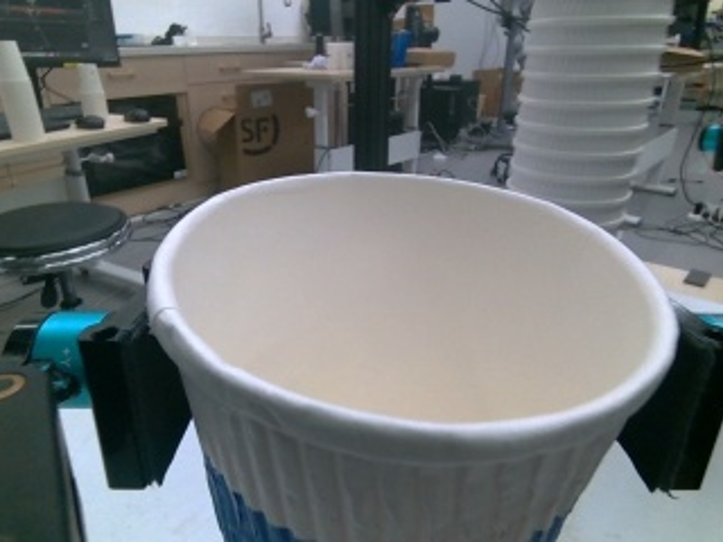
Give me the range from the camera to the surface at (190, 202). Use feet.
9.3 ft

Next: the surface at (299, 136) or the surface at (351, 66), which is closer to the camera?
The surface at (351, 66)

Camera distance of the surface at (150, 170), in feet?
8.7 ft

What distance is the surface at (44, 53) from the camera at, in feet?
5.1 ft

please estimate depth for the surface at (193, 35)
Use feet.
10.0 ft

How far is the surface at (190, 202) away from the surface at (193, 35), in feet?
3.7 ft

